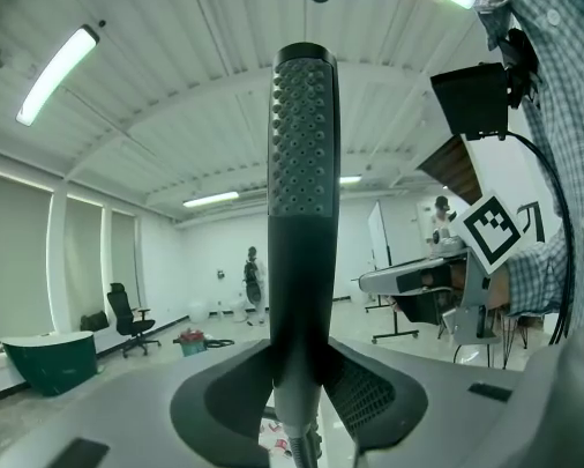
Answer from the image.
The depth of the spot at pixel x=410, y=191 is 14.8ft.
The depth of the spot at pixel x=201, y=165 is 9.2ft.
The depth of the spot at pixel x=223, y=301 is 14.0ft.
The depth of the spot at pixel x=163, y=186 is 10.1ft.
The depth of the spot at pixel x=389, y=202 is 14.7ft.
The depth of the spot at pixel x=248, y=186 is 12.5ft.
Judging by eye, the spot at pixel x=404, y=186 is 13.1ft from the camera.
The vector from the spot at pixel x=223, y=301 to the spot at pixel x=248, y=186 has a length of 9.9ft.
